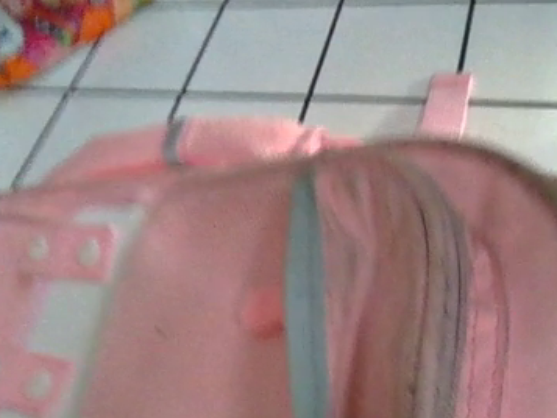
Which of the surface at (523, 131) and the surface at (225, 11) is at the front, depth-wise? Use a full sentence.
Of the surface at (523, 131) and the surface at (225, 11), the shallower in depth is the surface at (523, 131).

Could you estimate how far the surface at (41, 396) is from the camera? Use a full sentence.
The surface at (41, 396) lies at roughly 0.269 m from the camera.

Where along the depth axis is the surface at (14, 17), counting from the camera? Use a full sentence.
The surface at (14, 17) has a depth from the camera of 0.526 m.

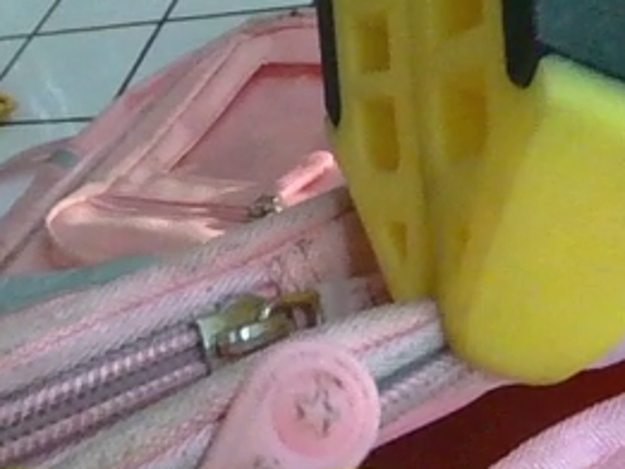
Which of the surface at (374, 20) and the surface at (494, 101) is at the front, depth-wise? Use a full sentence.
Of the surface at (374, 20) and the surface at (494, 101), the shallower in depth is the surface at (494, 101).

Could you estimate how far the surface at (460, 192) is from the camera? Use a full sentence.
The surface at (460, 192) lies at roughly 0.111 m from the camera.

Where along the depth axis is the surface at (393, 355), counting from the camera? Use a full sentence.
The surface at (393, 355) has a depth from the camera of 0.114 m.

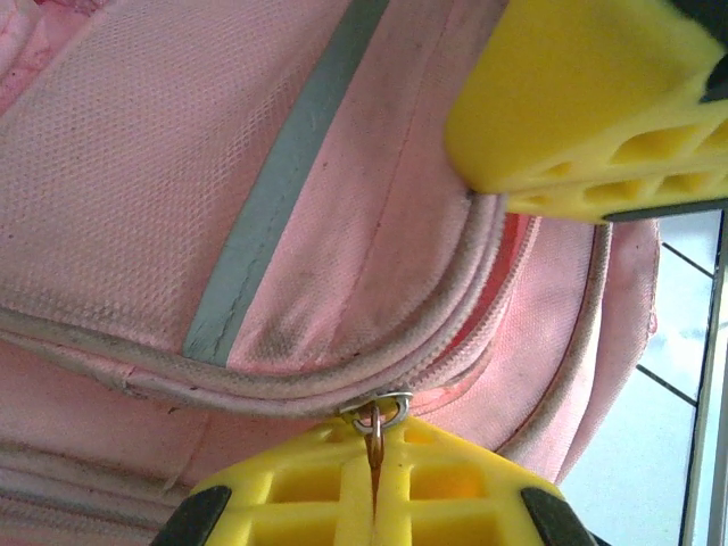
Which of the surface at (395, 428) and the surface at (606, 494) is at the front, depth-wise? Use a full sentence.
Of the surface at (395, 428) and the surface at (606, 494), the shallower in depth is the surface at (395, 428).

Could you estimate how far the surface at (133, 334) is from the camera? Use a full sentence.
The surface at (133, 334) lies at roughly 0.081 m from the camera.

Where along the depth axis is the surface at (619, 412), counting from the camera? Use a full sentence.
The surface at (619, 412) has a depth from the camera of 0.243 m.

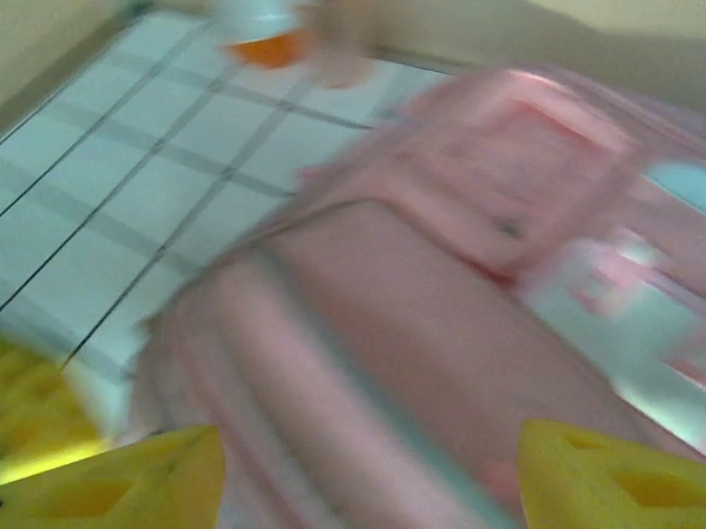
Which of the surface at (237, 253) and the surface at (195, 139) is at the front, depth-wise? Use a full sentence.
Of the surface at (237, 253) and the surface at (195, 139), the shallower in depth is the surface at (237, 253).

Could you estimate how far the surface at (460, 92) is from the camera? Use a full sentence.
The surface at (460, 92) lies at roughly 0.361 m from the camera.

Where along the depth axis is the surface at (384, 164), counting from the camera? Use a full sentence.
The surface at (384, 164) has a depth from the camera of 0.327 m.

